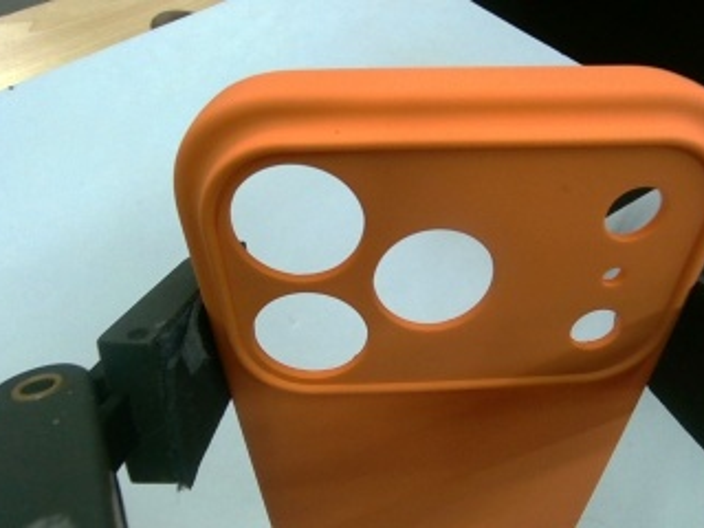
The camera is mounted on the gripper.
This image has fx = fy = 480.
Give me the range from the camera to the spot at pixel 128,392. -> 6.9 centimeters
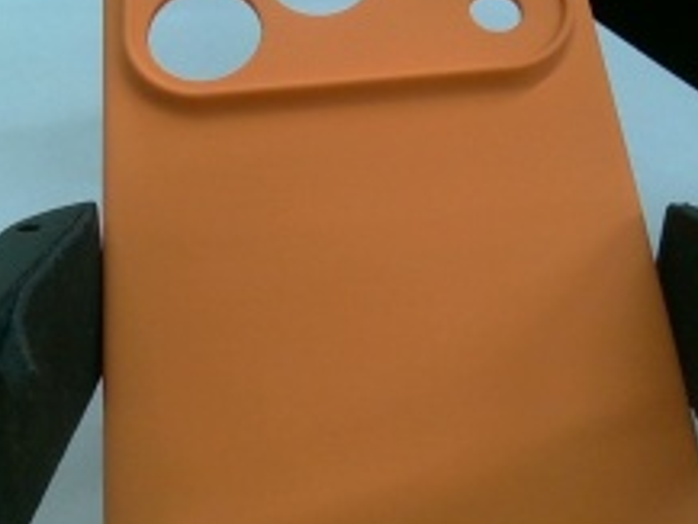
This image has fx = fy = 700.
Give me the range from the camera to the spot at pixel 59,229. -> 7.9 centimeters
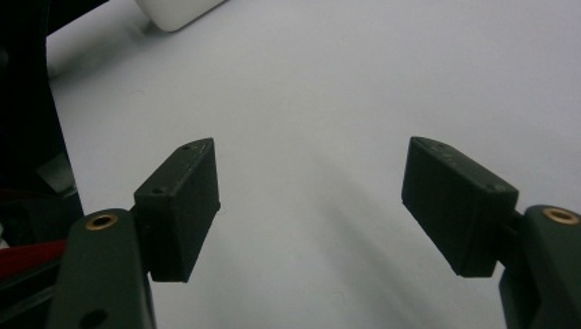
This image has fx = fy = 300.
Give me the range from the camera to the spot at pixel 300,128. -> 20.8 centimeters
